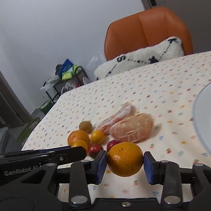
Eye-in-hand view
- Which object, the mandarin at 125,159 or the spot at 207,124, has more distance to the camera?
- The spot at 207,124
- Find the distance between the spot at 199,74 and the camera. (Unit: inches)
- 12.3 in
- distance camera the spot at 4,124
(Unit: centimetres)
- 312.0 cm
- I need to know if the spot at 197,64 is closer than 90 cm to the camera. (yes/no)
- Yes
